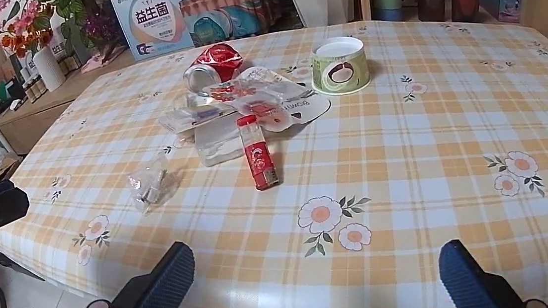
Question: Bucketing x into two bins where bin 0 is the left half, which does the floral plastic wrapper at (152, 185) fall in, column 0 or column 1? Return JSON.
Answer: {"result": "column 0"}

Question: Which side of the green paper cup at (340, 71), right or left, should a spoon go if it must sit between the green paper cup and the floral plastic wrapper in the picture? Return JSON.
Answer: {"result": "left"}

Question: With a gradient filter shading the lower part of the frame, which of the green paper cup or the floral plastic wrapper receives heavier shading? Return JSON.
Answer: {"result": "the floral plastic wrapper"}

